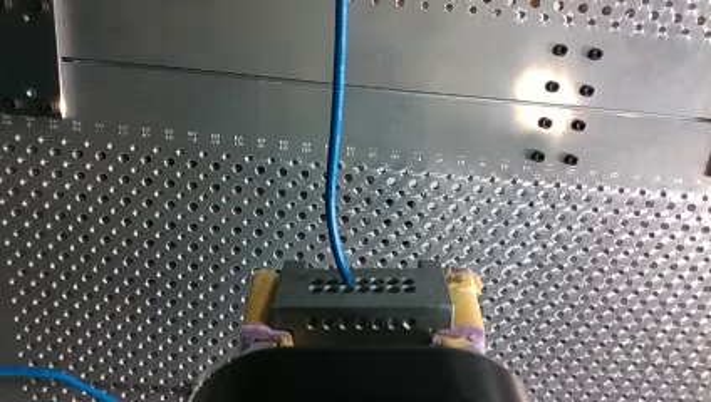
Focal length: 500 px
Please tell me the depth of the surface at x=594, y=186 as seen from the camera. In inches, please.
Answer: 18.2
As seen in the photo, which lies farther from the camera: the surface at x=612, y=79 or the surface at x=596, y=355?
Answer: surface at x=596, y=355
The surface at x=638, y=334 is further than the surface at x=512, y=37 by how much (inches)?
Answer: 3.5
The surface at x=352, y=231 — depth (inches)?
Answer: 18.7
